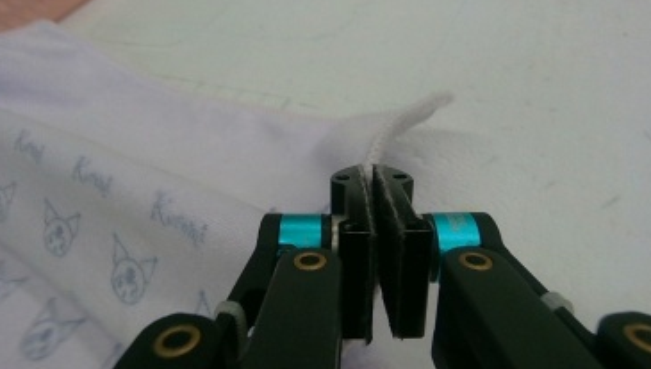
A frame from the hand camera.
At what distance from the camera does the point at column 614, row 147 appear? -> 17.2 cm
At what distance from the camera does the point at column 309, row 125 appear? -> 22.0 cm
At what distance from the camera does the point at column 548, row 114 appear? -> 19.0 cm
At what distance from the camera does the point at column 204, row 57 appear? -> 30.1 cm
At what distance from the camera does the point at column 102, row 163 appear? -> 19.0 cm
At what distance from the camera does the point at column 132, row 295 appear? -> 17.3 cm
